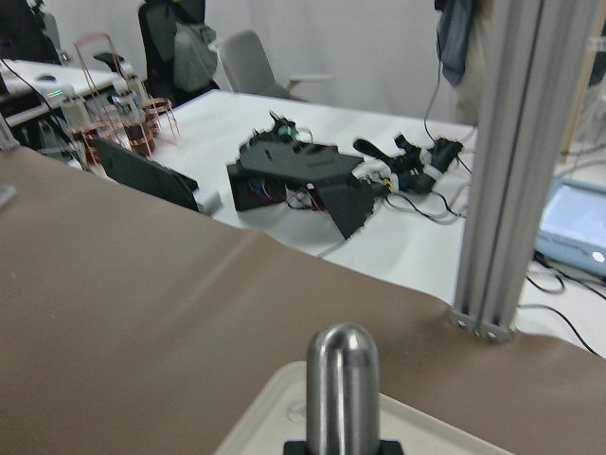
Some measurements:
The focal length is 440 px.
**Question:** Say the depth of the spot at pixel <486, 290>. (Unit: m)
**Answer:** Maybe 0.450 m.

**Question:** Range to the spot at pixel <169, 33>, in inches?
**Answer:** Estimated at 90.6 in.

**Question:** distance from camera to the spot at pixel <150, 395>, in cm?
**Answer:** Looks like 48.8 cm.

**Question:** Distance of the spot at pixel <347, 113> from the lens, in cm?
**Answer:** Close to 127.4 cm.

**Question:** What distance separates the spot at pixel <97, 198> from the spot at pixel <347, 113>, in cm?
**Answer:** Straight line: 72.7 cm.

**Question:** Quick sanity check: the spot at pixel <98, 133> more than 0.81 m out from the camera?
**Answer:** yes

